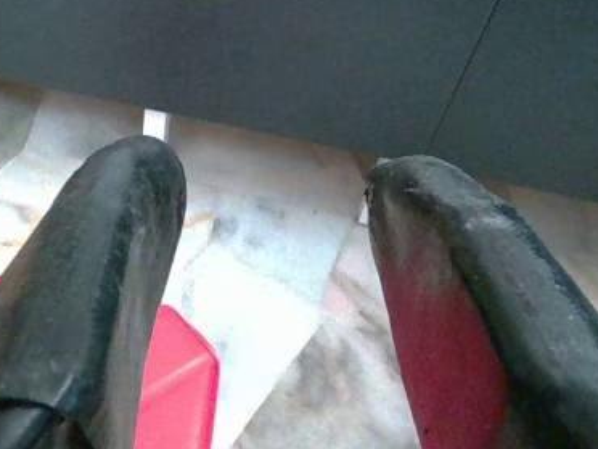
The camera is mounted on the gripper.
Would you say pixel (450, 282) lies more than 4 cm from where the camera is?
yes
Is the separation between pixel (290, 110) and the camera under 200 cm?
yes
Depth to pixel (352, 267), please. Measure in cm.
I'd say 111.3 cm.
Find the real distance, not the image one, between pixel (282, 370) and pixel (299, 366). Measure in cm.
Somewhere around 2.8 cm.
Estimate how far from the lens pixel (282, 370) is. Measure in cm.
Roughly 94.6 cm.
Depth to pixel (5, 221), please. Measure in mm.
Close to 1011 mm.
